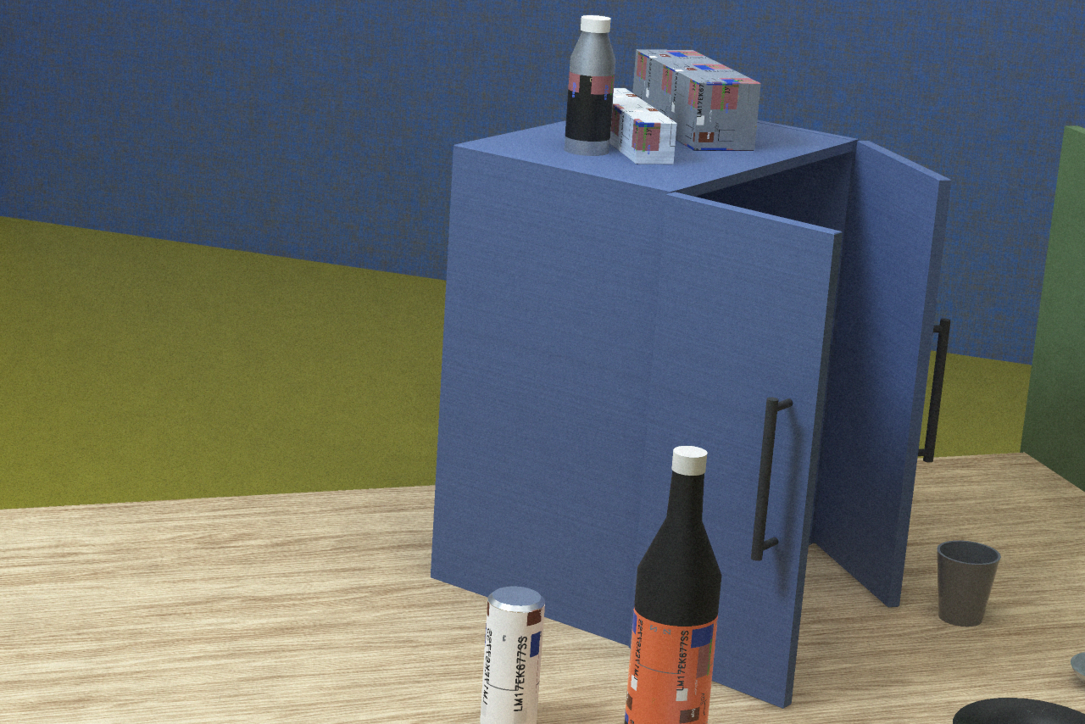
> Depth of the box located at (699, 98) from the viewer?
230 cm.
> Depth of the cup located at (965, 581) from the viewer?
235 cm.
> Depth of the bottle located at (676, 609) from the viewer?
195 cm.
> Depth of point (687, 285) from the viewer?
212 cm.
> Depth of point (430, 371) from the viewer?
508 cm.
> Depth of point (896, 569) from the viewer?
239 cm.
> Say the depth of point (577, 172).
218 cm.
